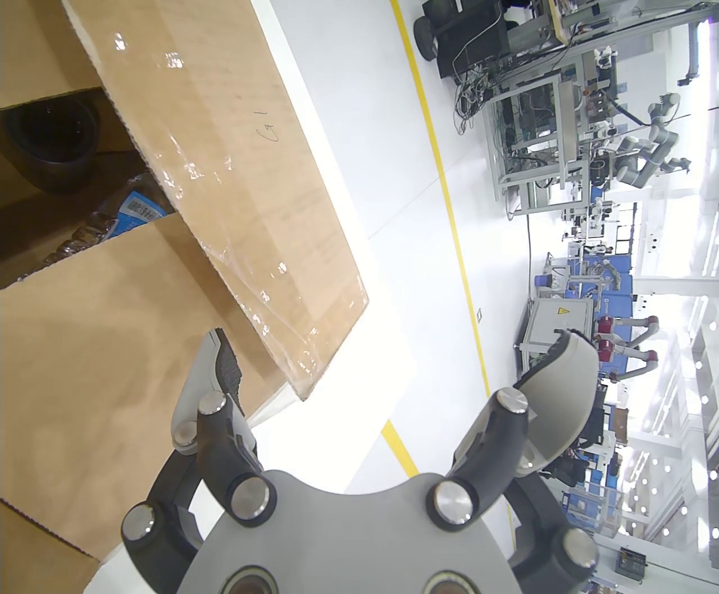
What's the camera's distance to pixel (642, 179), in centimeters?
Roughly 281.9 centimeters.
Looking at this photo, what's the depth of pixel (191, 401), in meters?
Roughly 0.090 meters.
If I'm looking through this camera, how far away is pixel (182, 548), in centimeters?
Roughly 6.1 centimeters.
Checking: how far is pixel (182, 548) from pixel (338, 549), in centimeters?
Roughly 4.1 centimeters.
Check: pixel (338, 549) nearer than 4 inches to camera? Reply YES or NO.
YES.
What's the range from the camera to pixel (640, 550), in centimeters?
Roughly 415.8 centimeters.
